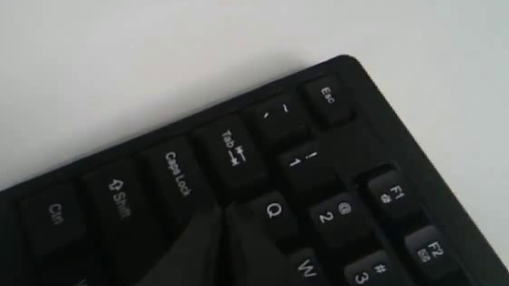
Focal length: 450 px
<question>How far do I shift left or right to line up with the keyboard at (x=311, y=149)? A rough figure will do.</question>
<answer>Looks like 3 cm right.</answer>
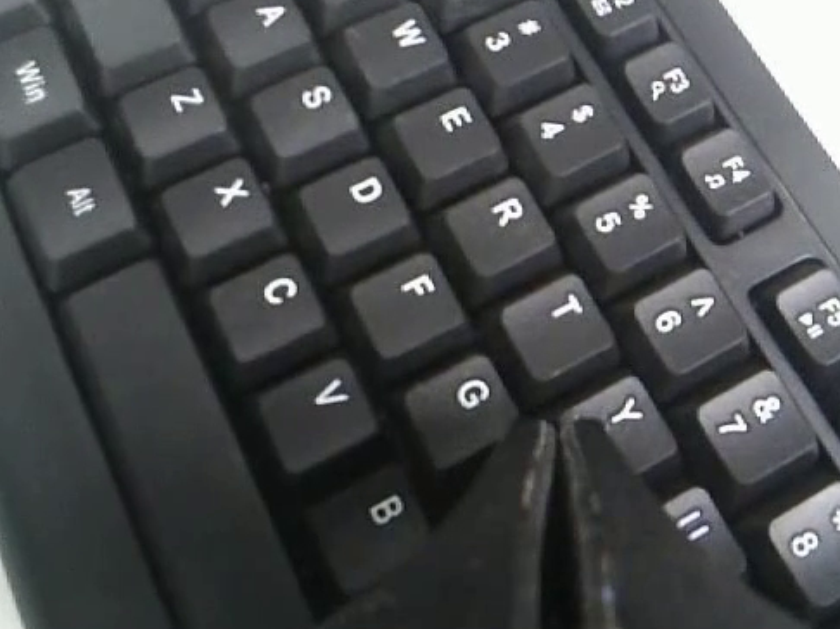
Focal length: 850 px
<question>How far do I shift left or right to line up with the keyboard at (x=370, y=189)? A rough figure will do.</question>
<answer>Looks like 3 cm left.</answer>
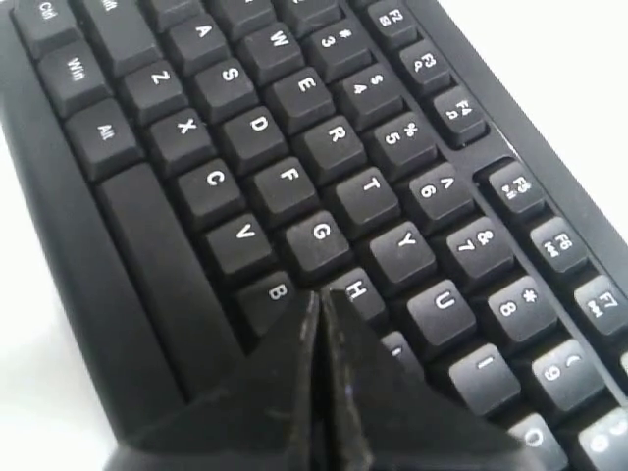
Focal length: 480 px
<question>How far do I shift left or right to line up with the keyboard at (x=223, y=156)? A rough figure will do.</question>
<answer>Looks like 3 cm left.</answer>
